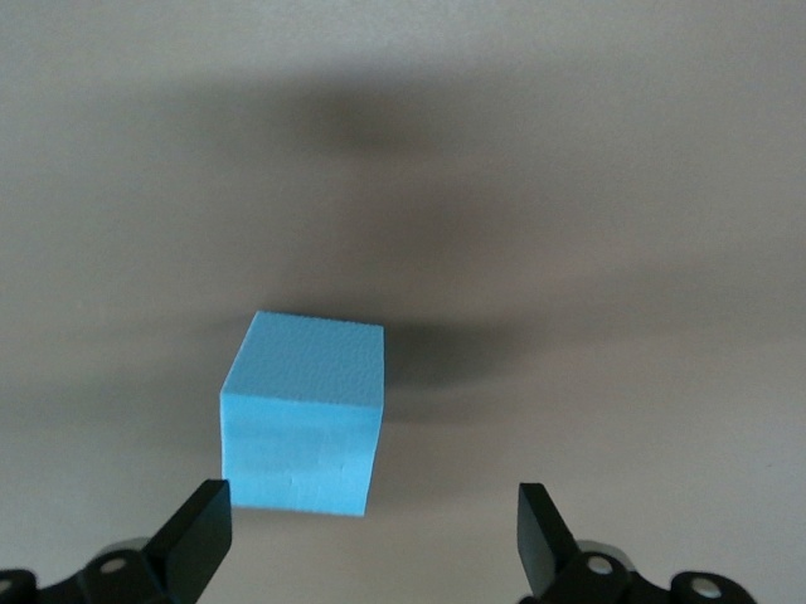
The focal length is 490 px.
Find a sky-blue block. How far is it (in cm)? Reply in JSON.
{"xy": [304, 386], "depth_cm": 19.3}
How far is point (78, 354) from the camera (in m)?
0.235
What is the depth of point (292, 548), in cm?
32.2
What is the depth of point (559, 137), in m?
0.194
